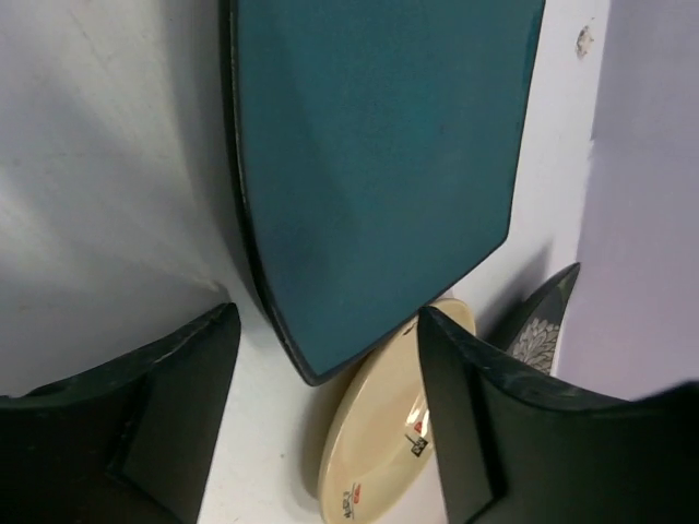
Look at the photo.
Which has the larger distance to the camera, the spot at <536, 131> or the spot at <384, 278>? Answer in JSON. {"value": "spot at <536, 131>"}
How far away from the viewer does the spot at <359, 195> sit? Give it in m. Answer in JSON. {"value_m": 0.16}
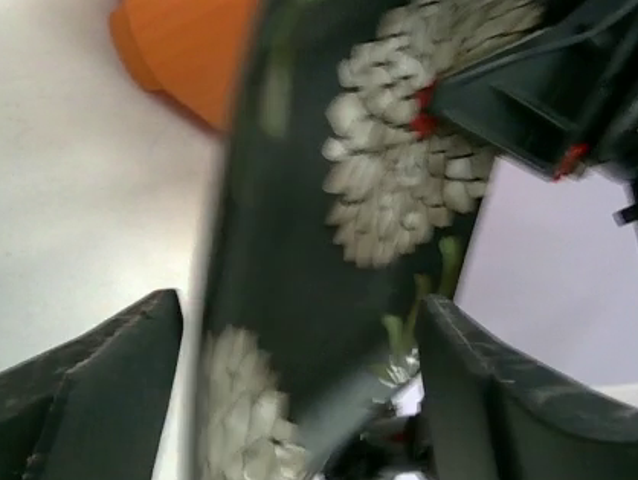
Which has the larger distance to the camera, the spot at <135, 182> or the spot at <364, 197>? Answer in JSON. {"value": "spot at <135, 182>"}
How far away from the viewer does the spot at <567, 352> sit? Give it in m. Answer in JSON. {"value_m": 0.87}
